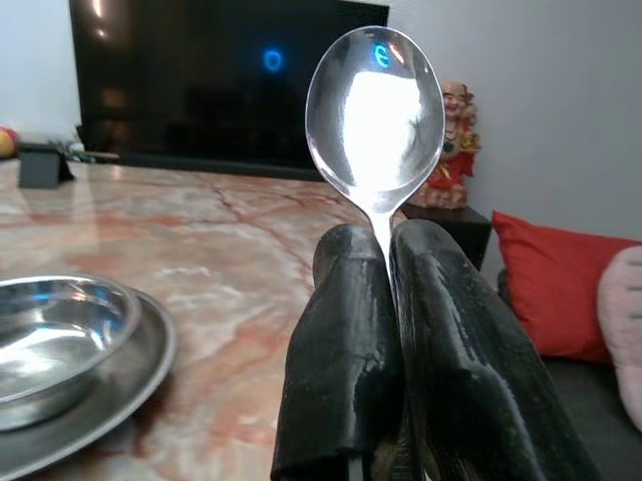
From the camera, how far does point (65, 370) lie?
0.29m

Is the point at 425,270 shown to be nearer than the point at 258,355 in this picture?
Yes

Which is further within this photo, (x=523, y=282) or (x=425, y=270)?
(x=523, y=282)

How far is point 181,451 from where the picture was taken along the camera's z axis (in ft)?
0.81

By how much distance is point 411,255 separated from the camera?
0.253ft

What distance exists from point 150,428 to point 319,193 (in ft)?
2.11

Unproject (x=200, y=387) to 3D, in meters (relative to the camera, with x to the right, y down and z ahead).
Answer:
(-0.086, 0.112, 0.296)

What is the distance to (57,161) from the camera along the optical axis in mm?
728

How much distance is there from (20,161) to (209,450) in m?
0.71

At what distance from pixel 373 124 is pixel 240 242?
18.48 inches

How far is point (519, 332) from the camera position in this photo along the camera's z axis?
6.6cm

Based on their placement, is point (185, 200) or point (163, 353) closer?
point (163, 353)

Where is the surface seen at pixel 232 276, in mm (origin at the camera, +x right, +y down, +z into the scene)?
(-98, 48, 465)

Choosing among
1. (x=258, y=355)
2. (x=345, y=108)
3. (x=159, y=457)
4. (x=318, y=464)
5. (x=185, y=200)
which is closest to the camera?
(x=318, y=464)

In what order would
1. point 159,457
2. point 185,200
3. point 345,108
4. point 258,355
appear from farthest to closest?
point 185,200 → point 258,355 → point 159,457 → point 345,108

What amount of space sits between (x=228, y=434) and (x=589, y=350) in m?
0.85

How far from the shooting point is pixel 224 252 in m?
0.53

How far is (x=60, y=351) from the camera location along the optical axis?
30.1 cm

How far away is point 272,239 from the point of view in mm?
584

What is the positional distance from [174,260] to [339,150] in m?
0.42

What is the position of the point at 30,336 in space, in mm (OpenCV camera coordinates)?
(-218, 78, 307)

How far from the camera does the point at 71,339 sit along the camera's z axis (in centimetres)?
30.6

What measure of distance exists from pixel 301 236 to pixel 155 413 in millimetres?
362
